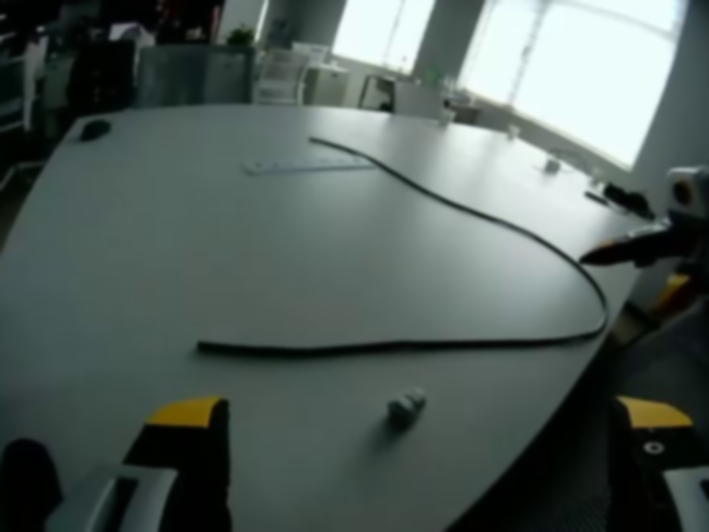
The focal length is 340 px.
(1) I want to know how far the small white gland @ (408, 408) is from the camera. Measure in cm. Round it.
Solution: around 24 centimeters
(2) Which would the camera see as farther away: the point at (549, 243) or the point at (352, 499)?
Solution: the point at (549, 243)
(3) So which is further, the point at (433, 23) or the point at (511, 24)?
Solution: the point at (433, 23)
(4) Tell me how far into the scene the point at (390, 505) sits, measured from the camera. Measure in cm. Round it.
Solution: around 19 centimeters
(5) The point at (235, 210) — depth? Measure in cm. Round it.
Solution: around 46 centimeters
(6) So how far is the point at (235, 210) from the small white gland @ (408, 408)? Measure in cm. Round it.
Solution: around 36 centimeters
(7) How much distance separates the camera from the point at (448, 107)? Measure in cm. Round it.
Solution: around 265 centimeters
